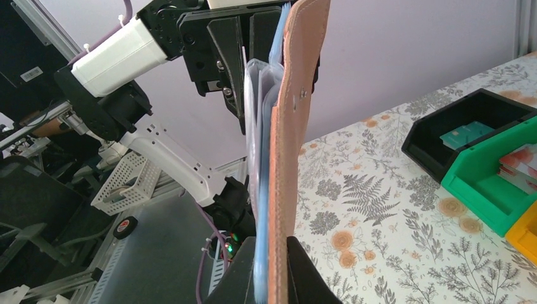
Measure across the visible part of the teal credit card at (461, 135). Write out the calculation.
Physical size ~ 8.4 cm
Edge pixels: (444, 144), (485, 125)
Size in the image = sqrt((485 - 444)**2 + (144 - 125)**2) = 45 px
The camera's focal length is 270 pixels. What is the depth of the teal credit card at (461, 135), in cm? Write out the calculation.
Distance from the camera = focal length * physical size / size in the image = 270 * 8.4 / 45 = 50.4 cm
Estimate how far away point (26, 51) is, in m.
0.742
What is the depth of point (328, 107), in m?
0.775
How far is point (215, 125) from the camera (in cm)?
80.7
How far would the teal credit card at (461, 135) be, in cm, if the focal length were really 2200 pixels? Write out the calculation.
Distance from the camera = focal length * physical size / size in the image = 2200 * 8.4 / 45 = 410.7 cm
